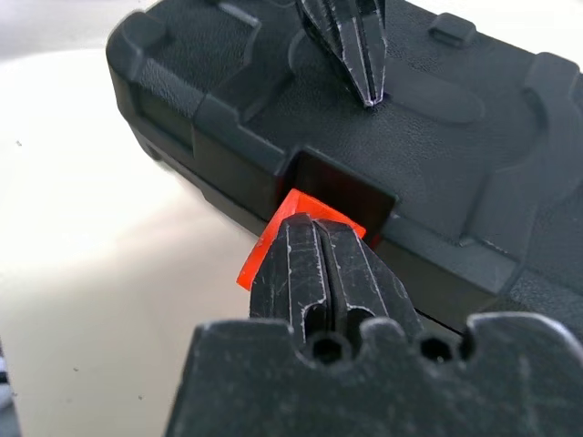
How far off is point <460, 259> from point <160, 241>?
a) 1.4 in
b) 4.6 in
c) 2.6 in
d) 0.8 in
b
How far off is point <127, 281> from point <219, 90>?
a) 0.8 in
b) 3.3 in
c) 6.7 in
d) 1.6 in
b
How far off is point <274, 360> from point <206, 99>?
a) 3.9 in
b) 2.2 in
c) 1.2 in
a
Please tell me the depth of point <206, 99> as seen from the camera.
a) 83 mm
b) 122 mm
b
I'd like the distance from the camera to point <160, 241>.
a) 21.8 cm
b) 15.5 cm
b
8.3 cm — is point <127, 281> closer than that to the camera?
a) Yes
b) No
b
